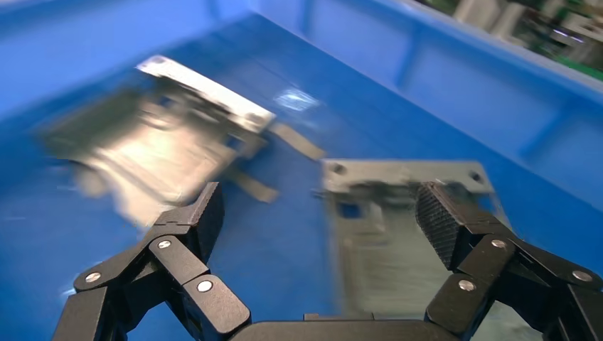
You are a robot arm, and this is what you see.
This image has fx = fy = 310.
Looking through the camera, the point at x=59, y=247 is about 20 cm away.
Between the point at x=81, y=305 and the point at x=56, y=148, the distance is 21 cm.
Judging by eye, the point at x=56, y=148 is 23 cm from the camera.
Measured from the camera, the point at x=222, y=168 sits behind the point at x=81, y=305 by 15 cm.
The range from the camera to the point at x=361, y=121 is 28 cm.
The camera is separated from the point at x=33, y=203 by 21 cm.
The z-distance from the camera to the point at x=303, y=253 is 21 cm.
